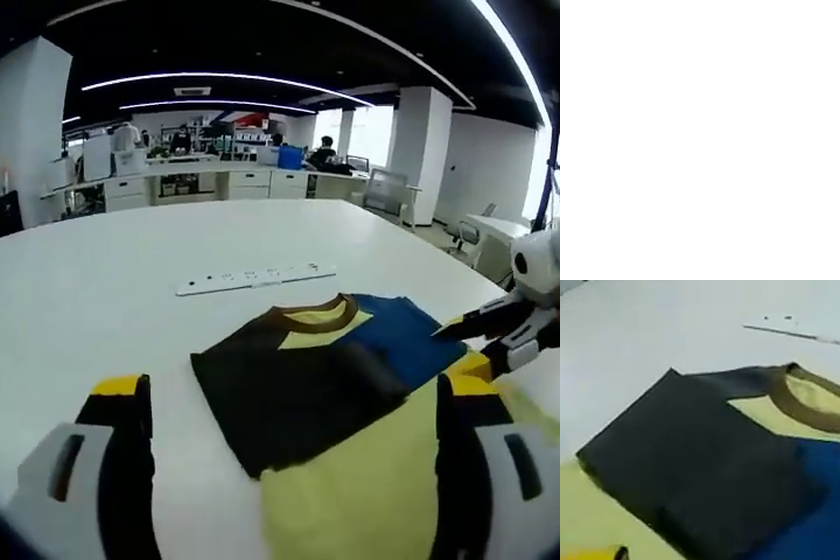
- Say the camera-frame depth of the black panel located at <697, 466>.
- 219 millimetres
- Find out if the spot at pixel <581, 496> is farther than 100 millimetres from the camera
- yes
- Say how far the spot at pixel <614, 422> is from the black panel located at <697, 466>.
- 112 millimetres
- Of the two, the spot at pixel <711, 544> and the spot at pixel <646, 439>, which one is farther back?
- the spot at pixel <646, 439>
